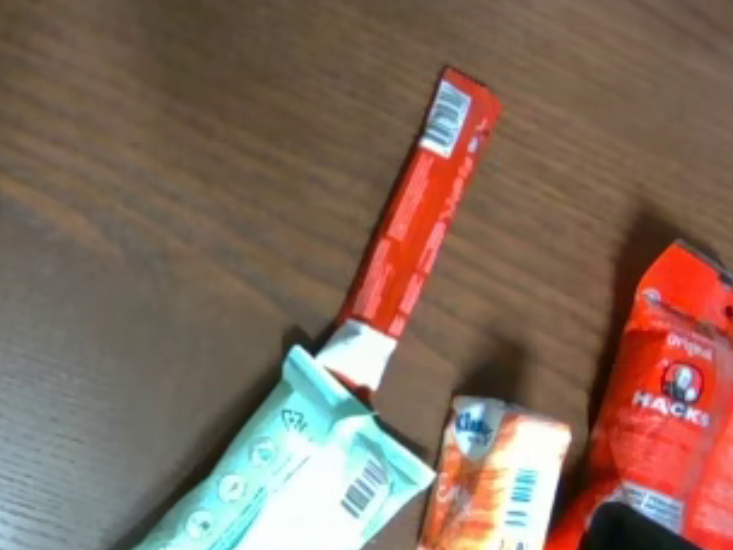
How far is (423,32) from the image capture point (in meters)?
0.365

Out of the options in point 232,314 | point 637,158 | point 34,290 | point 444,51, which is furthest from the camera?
point 637,158

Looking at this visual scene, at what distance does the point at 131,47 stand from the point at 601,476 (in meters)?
0.280

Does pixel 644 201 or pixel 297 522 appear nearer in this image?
pixel 297 522

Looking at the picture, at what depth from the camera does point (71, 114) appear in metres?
0.315

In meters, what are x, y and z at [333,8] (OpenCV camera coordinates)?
(-0.016, -0.119, 0.352)

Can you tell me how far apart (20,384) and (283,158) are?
14.9 centimetres

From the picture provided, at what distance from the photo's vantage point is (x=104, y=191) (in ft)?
1.050

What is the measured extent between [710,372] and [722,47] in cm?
16.4

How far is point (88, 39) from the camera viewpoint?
31.7cm

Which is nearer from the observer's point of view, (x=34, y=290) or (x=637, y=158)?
(x=34, y=290)

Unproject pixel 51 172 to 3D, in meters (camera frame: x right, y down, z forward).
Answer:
(-0.132, -0.043, 0.313)

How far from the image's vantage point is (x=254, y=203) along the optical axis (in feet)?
1.119

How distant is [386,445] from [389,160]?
12.7 centimetres

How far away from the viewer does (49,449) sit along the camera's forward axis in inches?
12.35

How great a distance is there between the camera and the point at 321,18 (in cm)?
35.0

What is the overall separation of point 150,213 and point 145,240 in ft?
0.038

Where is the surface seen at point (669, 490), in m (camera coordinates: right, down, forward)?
(0.126, 0.092, 0.357)

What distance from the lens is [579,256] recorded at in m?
0.391

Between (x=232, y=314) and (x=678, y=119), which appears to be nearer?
(x=232, y=314)

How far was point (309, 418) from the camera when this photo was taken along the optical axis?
0.324 meters

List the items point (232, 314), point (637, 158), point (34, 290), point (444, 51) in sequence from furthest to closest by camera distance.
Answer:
point (637, 158), point (444, 51), point (232, 314), point (34, 290)

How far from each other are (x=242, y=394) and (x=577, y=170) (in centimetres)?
19.0
